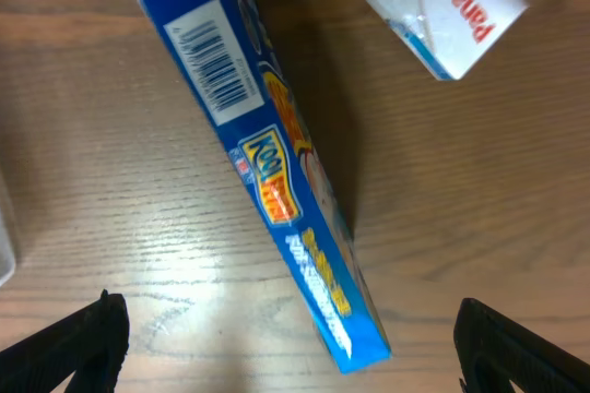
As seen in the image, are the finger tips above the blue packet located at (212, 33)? no
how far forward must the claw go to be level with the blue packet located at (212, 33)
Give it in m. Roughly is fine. approx. 0.05 meters
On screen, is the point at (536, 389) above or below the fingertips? below
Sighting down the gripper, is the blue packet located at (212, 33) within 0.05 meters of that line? no
